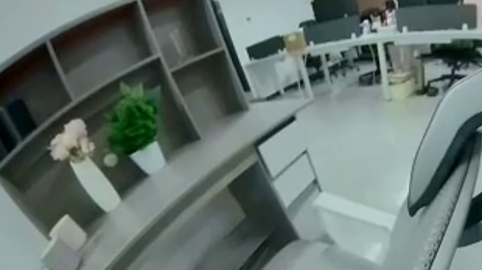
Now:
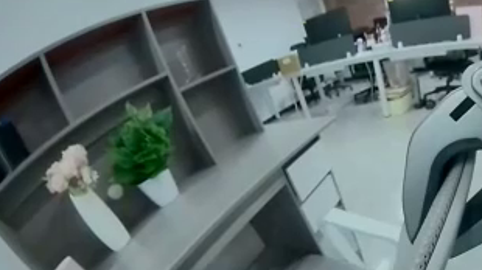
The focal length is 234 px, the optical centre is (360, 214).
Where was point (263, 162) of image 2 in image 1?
[240, 138]
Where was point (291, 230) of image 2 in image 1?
[266, 204]
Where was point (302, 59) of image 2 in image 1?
[307, 37]
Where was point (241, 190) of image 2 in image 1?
[213, 163]
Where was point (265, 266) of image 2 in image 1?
[241, 235]
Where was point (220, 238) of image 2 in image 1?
[191, 204]
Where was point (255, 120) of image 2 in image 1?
[241, 99]
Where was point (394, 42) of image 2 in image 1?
[399, 26]
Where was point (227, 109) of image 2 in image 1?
[216, 88]
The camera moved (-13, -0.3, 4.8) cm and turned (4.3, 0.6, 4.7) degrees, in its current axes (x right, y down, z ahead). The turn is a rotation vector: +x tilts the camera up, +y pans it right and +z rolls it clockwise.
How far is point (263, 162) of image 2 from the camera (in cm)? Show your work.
Match in image 1: (240, 138)
Lens distortion: too large to triangulate
Estimated depth ≈ 62.3 cm
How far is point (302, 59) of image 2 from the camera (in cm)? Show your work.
Match in image 1: (307, 37)
Lens distortion: too large to triangulate
Estimated depth ≈ 261.1 cm
